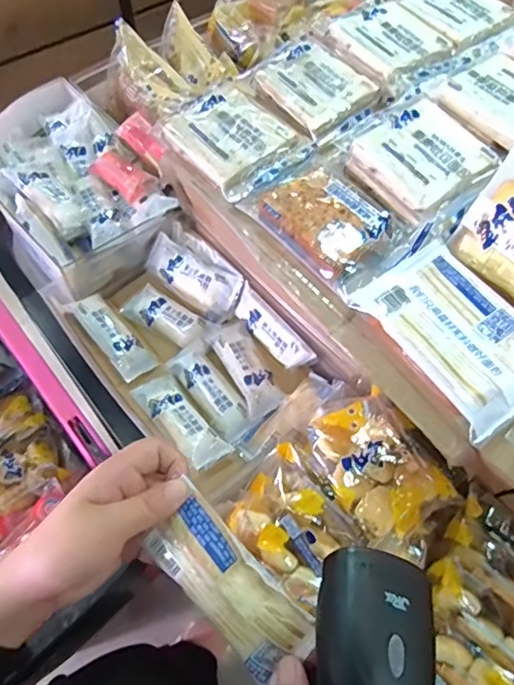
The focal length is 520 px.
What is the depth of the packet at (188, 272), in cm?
62.5
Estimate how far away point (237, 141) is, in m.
0.52
